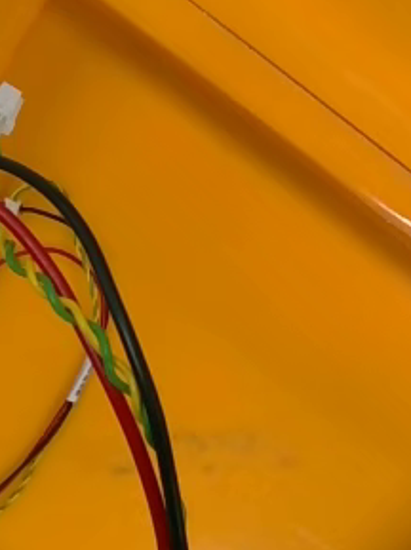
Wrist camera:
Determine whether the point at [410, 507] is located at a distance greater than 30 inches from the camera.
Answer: no
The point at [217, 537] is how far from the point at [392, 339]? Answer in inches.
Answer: It comes to 4.9 inches.
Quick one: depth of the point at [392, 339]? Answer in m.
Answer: It's roughly 0.328 meters from the lens.
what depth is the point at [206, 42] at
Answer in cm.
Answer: The depth is 22.5 centimeters.
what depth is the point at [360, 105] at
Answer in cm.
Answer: Around 23.4 centimeters.
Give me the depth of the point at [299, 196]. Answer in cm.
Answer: Around 30.7 centimeters.
